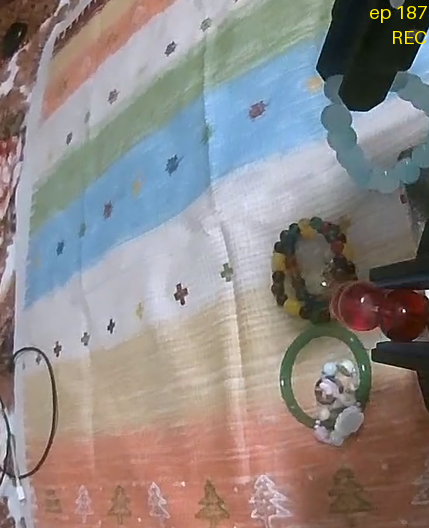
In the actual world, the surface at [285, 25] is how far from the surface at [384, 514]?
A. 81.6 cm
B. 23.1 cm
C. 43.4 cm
C.
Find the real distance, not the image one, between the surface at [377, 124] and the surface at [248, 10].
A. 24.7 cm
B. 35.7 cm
A.
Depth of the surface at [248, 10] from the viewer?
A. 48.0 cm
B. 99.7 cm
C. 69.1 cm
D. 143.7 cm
A.
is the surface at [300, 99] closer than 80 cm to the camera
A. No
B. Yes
B.
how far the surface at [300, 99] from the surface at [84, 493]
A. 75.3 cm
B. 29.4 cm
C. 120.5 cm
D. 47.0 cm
D.
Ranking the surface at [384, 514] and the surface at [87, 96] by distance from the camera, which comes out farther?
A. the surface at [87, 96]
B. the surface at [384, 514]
A.
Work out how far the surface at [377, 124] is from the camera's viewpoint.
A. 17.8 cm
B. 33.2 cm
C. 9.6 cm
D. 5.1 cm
B.
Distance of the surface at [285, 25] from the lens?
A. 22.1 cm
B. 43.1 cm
B.
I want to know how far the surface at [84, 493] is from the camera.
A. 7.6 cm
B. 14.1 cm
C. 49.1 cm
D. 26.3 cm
C.
